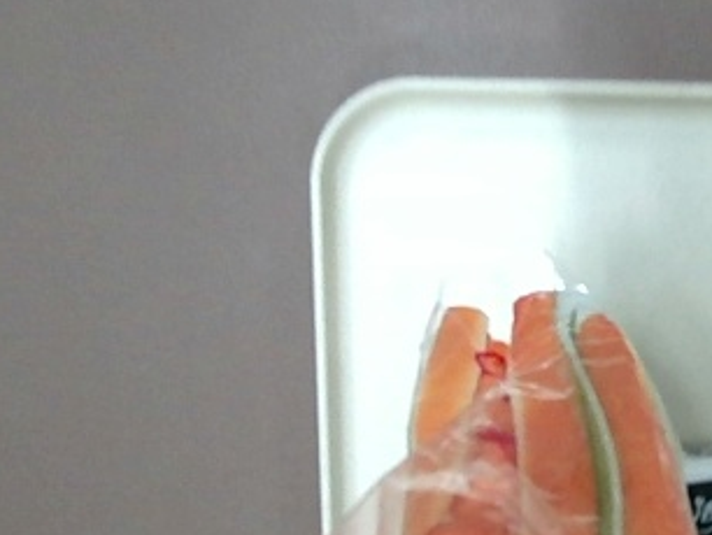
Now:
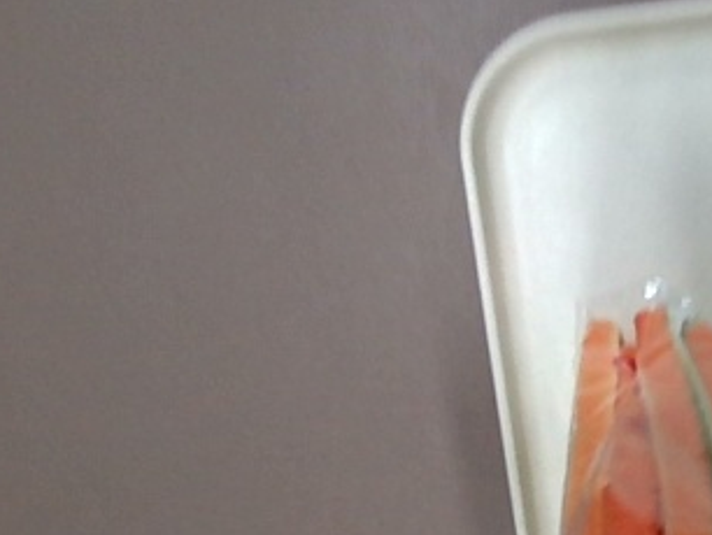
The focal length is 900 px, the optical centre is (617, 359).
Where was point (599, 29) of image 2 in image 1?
[444, 92]
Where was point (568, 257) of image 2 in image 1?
[398, 281]
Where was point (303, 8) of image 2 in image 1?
[190, 35]
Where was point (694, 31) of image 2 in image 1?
[526, 106]
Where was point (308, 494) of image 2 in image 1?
[140, 462]
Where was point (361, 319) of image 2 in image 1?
[209, 312]
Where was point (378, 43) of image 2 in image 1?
[253, 74]
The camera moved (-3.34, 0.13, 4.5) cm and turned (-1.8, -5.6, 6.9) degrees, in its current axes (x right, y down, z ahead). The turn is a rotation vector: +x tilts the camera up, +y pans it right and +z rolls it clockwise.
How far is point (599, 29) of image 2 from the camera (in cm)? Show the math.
Match in image 1: (444, 92)
Lens distortion: small
Corrected for the turn = (444, 92) rotated by (1.8, 5.6, -6.9) degrees = (500, 83)
Shift in x = 500 - 599 = -99 px
Pixels from centre = 500 - 617 = -117 px
Depth = (focal length × move right - pixels from centre × move ahead) / shift = (900 × (-3.34) - (-117) × 4.5) / (-99) = (-3006 - (-526.5)) / (-99) = -2479.5 / (-99) = 25.0 cm
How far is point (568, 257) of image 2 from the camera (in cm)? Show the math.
Match in image 1: (398, 281)
Lens distortion: small
Corrected for the turn = (398, 281) rotated by (1.8, 5.6, -6.9) degrees = (479, 275)
Shift in x = 479 - 568 = -89 px
Pixels from centre = 479 - 617 = -138 px
Depth = (focal length × move right - pixels from centre × move ahead) / shift = (900 × (-3.34) - (-138) × 4.5) / (-89) = (-3006 - (-621)) / (-89) = -2385 / (-89) = 26.8 cm
